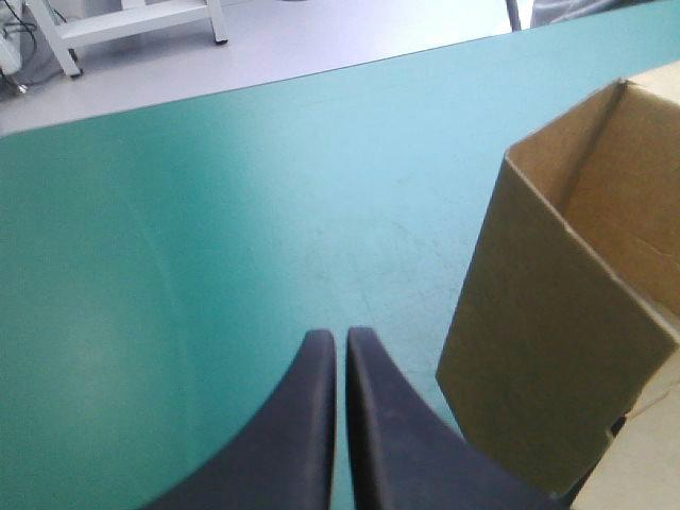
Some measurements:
The scene depth at the spot at (49, 249) is 49.7 cm.
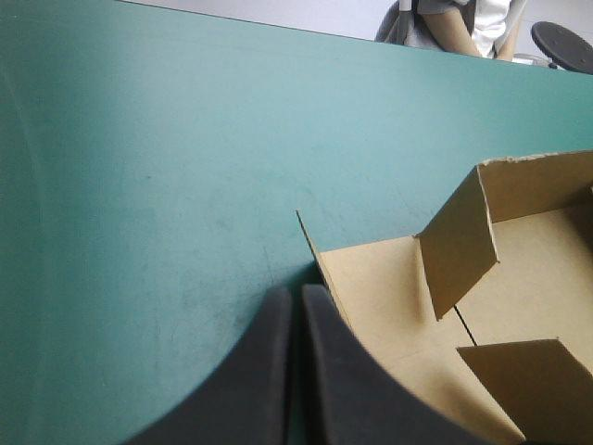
The scene depth at the spot at (410, 383) is 33.1 cm.
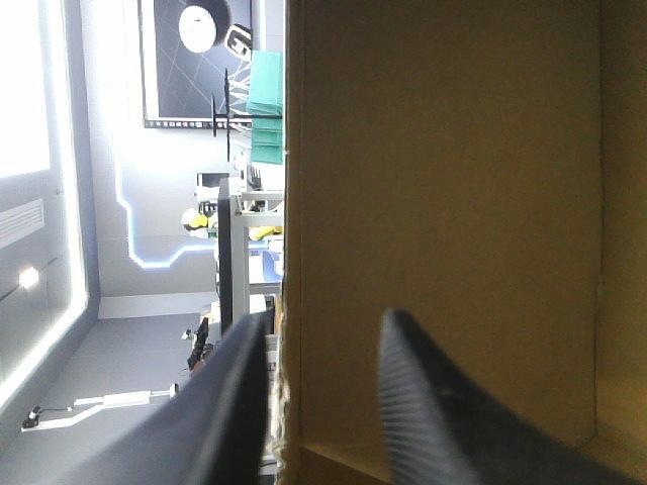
The scene depth at the spot at (240, 311) is 203.3 cm.
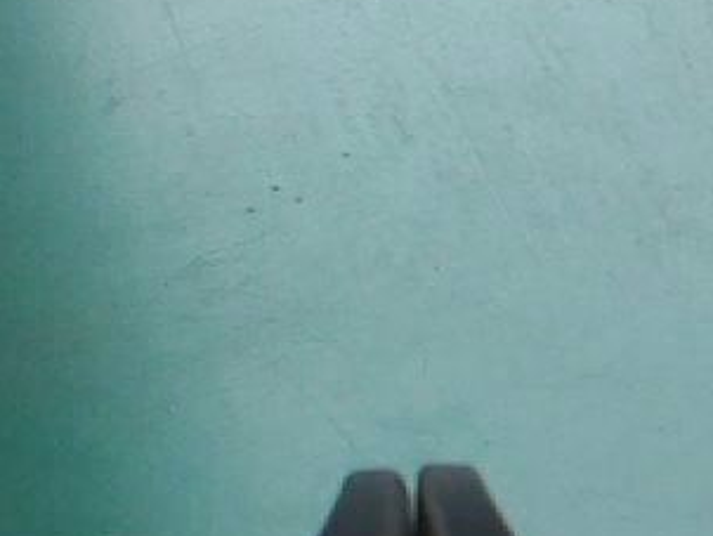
The scene depth at the spot at (629, 456) is 32.7 cm.
